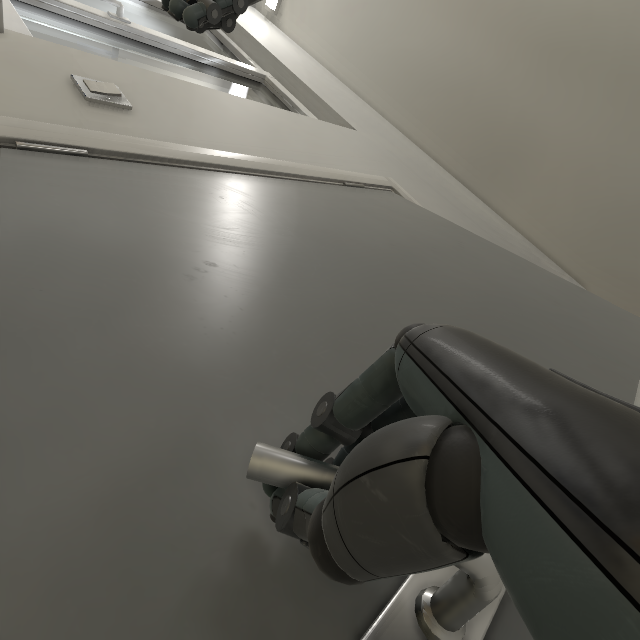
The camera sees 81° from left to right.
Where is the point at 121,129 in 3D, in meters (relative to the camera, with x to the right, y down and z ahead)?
(-0.371, -0.356, 0.698)

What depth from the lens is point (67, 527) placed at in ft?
0.570

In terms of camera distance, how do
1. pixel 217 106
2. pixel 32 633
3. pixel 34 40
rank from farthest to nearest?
1. pixel 217 106
2. pixel 34 40
3. pixel 32 633

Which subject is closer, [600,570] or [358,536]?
[600,570]

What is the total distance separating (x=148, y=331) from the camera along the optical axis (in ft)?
0.991

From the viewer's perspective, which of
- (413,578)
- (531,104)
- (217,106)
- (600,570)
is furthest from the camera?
(531,104)

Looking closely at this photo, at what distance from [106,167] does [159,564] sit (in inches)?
23.64

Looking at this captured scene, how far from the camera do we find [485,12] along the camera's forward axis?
1.654 m

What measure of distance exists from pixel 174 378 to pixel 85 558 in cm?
12.1

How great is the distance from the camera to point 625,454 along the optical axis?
5.9 cm

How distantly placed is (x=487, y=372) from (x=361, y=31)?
256.1 cm

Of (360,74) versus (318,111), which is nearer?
(318,111)

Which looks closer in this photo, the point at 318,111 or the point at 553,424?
the point at 553,424

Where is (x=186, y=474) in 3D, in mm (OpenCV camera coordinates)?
(-76, 88, 213)

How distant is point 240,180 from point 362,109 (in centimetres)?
148.4

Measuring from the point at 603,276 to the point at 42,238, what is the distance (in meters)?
1.866

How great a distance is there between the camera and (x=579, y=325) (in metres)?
0.669

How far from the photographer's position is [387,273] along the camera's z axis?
1.915 feet

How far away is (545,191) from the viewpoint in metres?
1.626

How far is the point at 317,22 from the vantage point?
2.255 metres

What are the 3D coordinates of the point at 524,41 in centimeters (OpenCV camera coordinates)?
(86.4, -117.7, 157.8)

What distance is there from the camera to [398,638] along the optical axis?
17.4 centimetres

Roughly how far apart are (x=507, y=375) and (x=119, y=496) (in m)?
0.196
